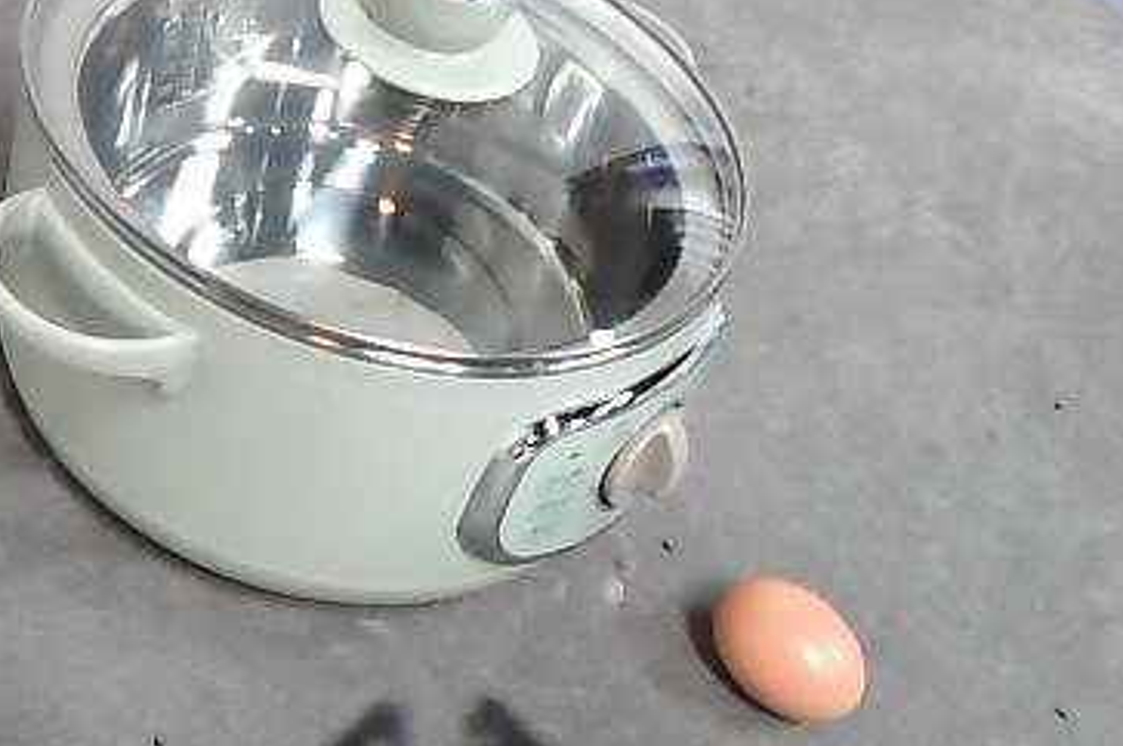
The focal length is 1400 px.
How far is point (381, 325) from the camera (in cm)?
54.5
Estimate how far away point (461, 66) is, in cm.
41.6
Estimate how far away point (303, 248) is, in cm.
55.7
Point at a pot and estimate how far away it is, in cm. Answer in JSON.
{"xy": [263, 467], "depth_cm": 40.8}
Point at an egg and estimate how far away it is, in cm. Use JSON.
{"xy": [794, 648], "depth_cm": 48.3}
